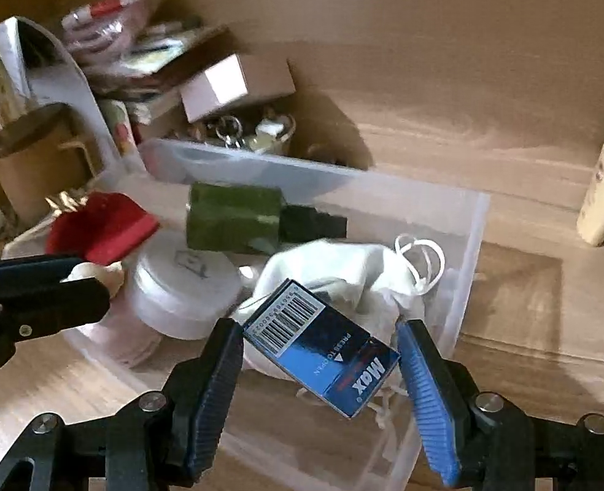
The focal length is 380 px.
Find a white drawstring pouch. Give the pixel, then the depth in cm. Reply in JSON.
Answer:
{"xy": [354, 283], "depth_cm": 18.3}

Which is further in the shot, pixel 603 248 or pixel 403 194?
pixel 603 248

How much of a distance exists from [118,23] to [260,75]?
14.1 centimetres

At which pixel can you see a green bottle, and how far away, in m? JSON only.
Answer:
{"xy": [237, 215], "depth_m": 0.205}

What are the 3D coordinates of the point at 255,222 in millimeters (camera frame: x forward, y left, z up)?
(206, 25, 12)

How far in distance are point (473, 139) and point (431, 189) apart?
133mm

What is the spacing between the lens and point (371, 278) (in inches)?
7.46

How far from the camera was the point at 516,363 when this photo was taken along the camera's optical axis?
0.621ft

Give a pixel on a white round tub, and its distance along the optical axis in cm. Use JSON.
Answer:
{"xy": [182, 286], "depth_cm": 19.1}

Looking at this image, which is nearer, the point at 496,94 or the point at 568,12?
the point at 568,12

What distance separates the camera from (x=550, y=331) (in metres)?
0.20

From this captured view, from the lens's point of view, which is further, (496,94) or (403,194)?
(496,94)

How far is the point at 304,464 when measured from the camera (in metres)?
0.17

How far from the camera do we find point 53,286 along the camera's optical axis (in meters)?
0.12

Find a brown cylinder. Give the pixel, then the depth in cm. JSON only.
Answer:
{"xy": [29, 163], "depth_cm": 26.1}

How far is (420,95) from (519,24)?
0.10 meters

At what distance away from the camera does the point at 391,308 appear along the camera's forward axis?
7.01 inches

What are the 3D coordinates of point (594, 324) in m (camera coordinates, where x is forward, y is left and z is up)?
(0.195, -0.195, -0.055)

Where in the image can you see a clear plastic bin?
(471,221)

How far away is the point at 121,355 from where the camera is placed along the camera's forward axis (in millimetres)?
200

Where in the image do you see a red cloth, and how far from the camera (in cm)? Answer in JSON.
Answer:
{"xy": [102, 224], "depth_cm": 21.4}

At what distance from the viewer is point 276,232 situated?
0.21 m

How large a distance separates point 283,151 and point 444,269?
17.1 centimetres
